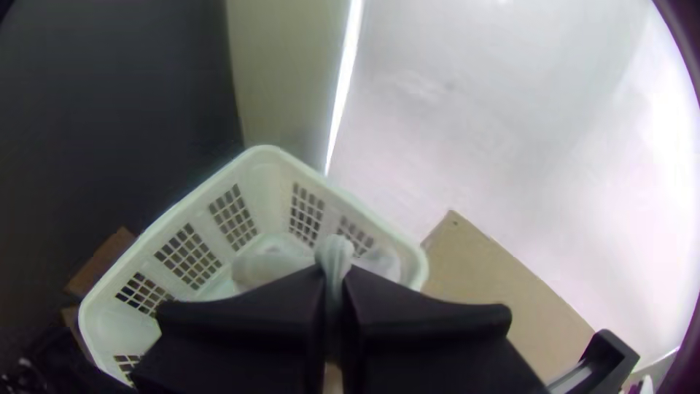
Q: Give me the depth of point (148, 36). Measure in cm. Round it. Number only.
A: 52
